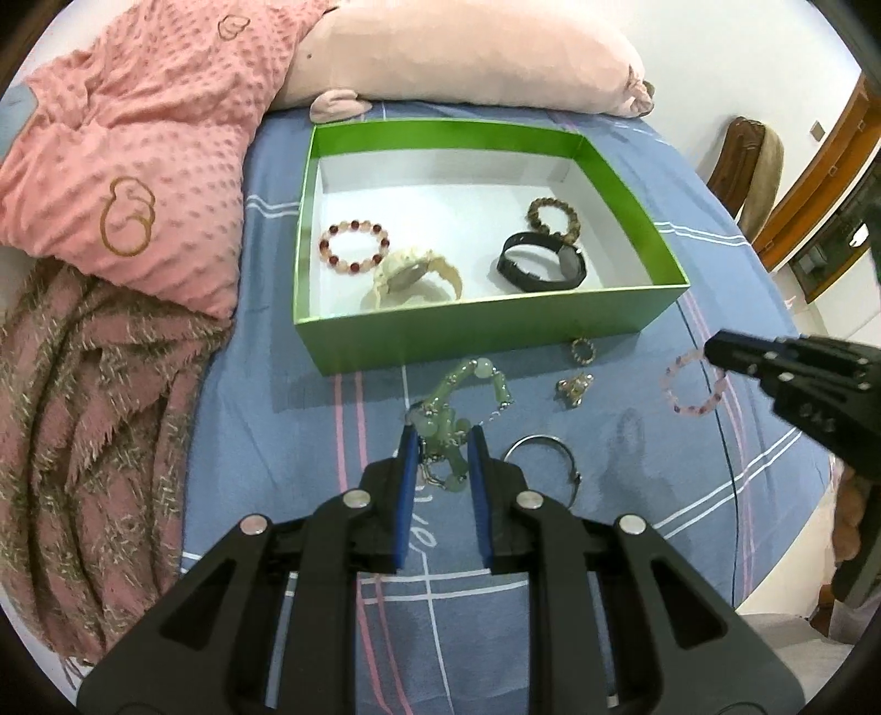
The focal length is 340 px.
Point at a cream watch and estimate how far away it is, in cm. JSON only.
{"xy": [402, 267], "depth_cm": 22.1}
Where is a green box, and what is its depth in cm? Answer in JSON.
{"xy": [411, 334], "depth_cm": 19.5}
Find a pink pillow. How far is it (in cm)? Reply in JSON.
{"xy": [454, 68], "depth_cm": 34.4}
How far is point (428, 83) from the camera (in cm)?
36.4
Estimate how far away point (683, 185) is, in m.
0.43
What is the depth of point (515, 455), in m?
0.22
